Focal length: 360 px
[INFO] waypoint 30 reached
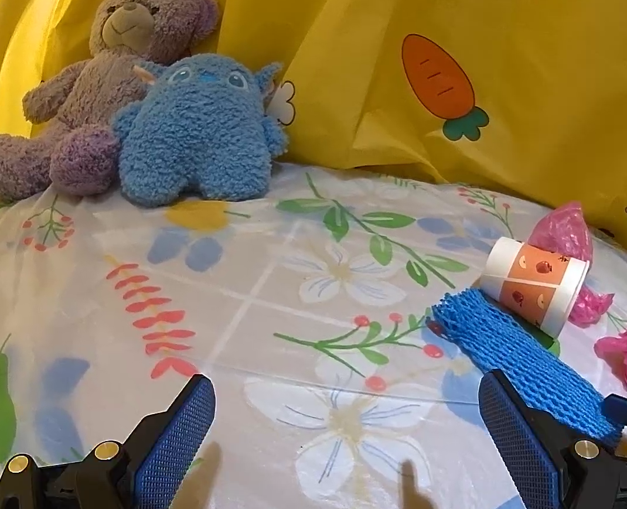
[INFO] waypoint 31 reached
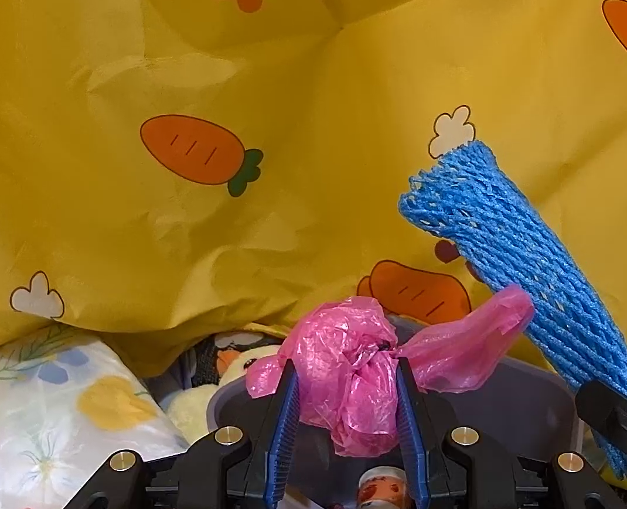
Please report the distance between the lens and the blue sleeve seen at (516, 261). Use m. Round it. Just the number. 0.13
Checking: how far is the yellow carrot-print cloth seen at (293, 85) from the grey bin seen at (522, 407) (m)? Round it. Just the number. 0.46
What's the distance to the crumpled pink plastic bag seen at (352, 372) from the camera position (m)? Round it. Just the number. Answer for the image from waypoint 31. 0.11
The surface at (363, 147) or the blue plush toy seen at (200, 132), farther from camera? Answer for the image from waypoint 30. surface at (363, 147)
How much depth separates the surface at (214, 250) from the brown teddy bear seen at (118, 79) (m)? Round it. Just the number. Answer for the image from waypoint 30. 0.09
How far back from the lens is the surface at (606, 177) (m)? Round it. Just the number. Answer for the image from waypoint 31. 0.26
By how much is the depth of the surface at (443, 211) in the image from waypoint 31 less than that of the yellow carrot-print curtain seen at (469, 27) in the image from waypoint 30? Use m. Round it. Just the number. 0.21
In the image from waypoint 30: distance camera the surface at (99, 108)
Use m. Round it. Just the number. 0.39
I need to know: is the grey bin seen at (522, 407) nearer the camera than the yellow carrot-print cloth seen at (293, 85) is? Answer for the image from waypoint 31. Yes.
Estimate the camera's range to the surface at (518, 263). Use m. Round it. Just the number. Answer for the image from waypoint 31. 0.13
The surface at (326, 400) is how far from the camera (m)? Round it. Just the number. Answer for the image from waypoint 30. 0.18
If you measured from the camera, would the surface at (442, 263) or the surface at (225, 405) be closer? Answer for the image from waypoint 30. surface at (225, 405)
